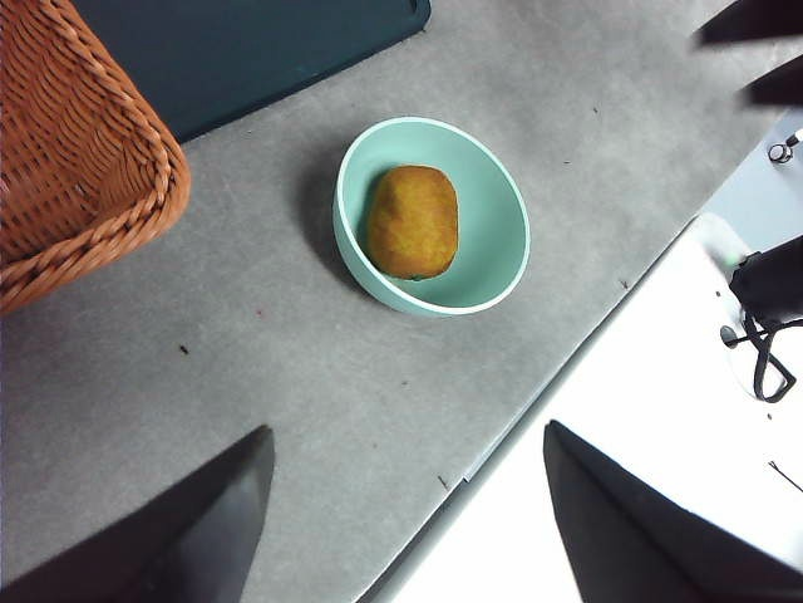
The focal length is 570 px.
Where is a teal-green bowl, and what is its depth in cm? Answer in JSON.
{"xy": [492, 269], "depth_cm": 34.3}
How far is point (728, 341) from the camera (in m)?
0.468
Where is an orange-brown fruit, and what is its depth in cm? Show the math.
Pixel: (413, 222)
Edges: (412, 166), (412, 279)
Span in pixels = 279 - 166 = 113 px
Real span ≈ 6.7 cm
Depth = focal length · real span / span in pixels = 570 · 6.7 / 113 = 33.8 cm
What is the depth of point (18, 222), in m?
0.267
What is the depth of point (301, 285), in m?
0.329
